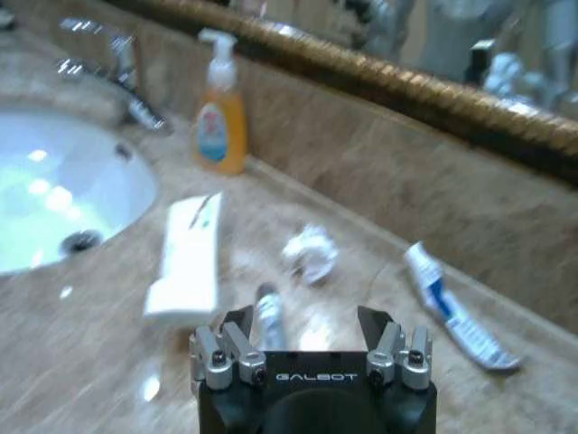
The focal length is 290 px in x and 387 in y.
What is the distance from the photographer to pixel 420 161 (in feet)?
1.322

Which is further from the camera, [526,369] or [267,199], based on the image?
[267,199]

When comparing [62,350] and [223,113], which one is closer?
[62,350]

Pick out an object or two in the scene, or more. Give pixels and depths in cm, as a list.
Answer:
- thin white tube (268, 316): 27.4 cm

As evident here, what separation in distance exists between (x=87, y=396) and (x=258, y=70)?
16.26 inches

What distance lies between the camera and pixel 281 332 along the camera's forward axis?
0.913ft

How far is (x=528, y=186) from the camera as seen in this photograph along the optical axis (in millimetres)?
350

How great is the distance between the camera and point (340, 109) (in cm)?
44.0

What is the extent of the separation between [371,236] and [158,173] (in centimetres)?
33.5

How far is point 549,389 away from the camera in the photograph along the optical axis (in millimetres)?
302

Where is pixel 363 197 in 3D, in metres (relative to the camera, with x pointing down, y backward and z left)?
(-0.030, -0.456, -0.111)

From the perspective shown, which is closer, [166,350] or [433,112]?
[166,350]

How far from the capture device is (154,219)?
37.0 centimetres

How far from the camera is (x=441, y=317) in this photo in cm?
33.2

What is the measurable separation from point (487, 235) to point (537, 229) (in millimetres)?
52

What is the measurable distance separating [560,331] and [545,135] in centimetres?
19.2

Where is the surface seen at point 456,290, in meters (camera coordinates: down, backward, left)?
(0.067, -0.388, -0.218)

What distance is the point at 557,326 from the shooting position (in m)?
0.371
